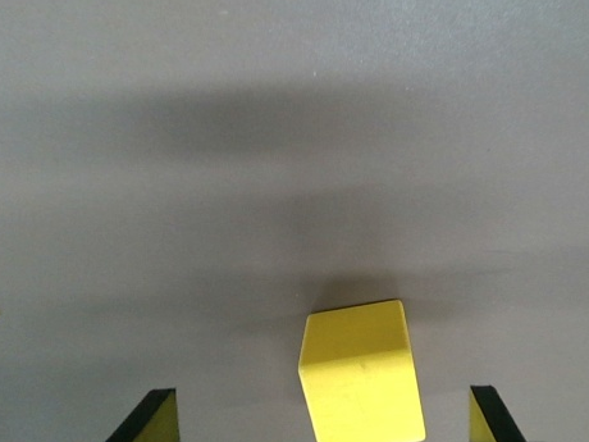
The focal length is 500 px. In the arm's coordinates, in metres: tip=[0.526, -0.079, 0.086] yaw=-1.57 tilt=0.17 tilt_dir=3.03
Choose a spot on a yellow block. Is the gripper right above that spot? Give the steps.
Yellow block: pixel (357, 373)
Going straight down, the gripper lands at: (336, 281)
Error right in the picture ≈ 0.011 m
Error up in the picture ≈ -0.021 m
Picture right, in the arm's axes = (cos(yaw), sin(yaw)) = (cos(-1.57), sin(-1.57)) = (0.001, -1.000)
Picture up, in the arm's axes = (-sin(yaw), cos(yaw)) = (1.000, 0.001)
Move = error right · picture right + error up · picture up = 0.011 · (0.001, -1.000) + (-0.021) · (1.000, 0.001) = (-0.021, -0.011) m
Goal = tip + move = (0.526, -0.079) + (-0.021, -0.011) = (0.505, -0.090) m
Length of the move = √((-0.021)² + (-0.011)²) = 0.024 m
Lined up (within 0.02 m)? 0.024 ≥ 0.02, so no
